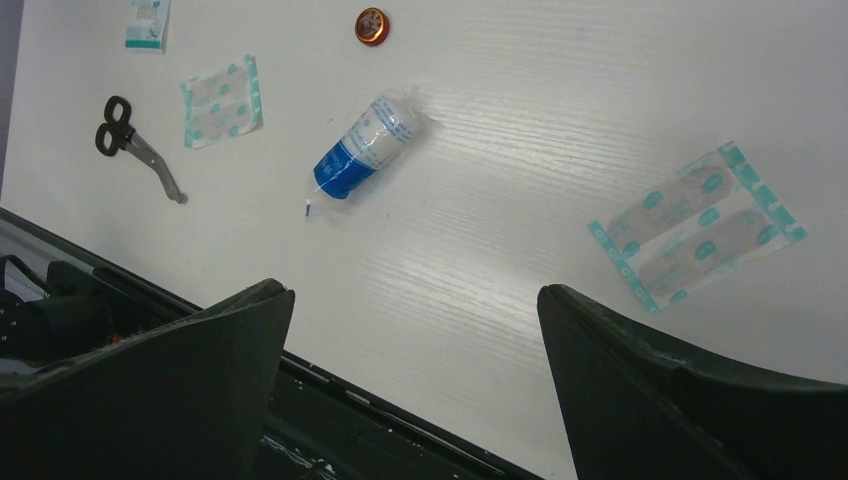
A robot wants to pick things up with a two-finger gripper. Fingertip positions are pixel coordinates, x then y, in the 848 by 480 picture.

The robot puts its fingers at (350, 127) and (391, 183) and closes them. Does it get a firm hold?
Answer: Yes

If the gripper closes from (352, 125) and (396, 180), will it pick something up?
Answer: Yes

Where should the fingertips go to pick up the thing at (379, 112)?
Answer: [[348, 119], [394, 189]]

